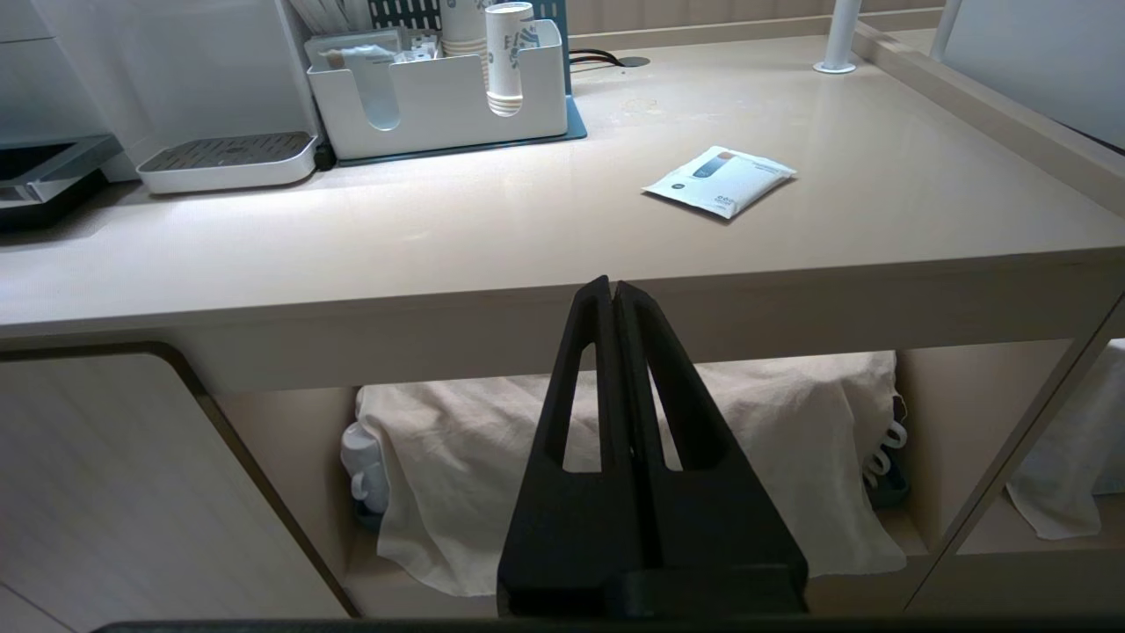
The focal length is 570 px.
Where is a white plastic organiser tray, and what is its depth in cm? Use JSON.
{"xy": [446, 117], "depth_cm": 65.2}
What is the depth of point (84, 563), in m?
0.701
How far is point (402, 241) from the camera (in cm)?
52.2
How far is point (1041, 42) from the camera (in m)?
0.594
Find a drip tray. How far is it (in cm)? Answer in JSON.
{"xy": [259, 159], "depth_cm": 63.0}
